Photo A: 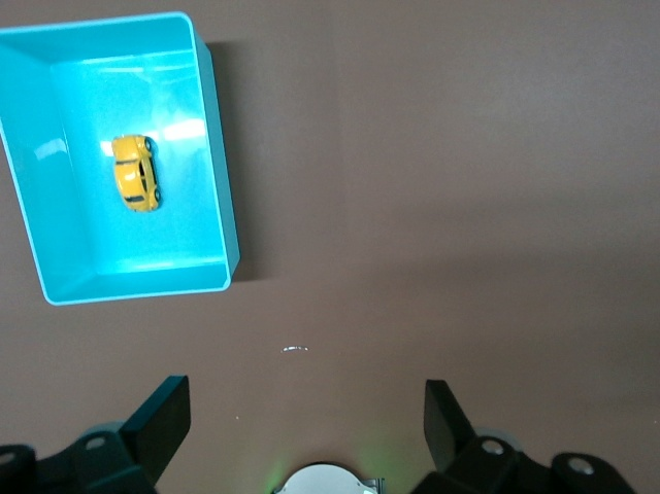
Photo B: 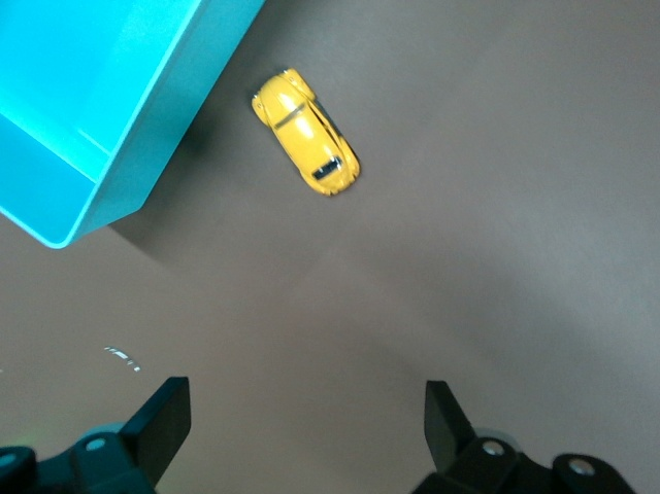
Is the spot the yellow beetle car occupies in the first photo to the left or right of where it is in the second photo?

left

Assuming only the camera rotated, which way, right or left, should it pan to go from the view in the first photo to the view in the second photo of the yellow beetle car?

left

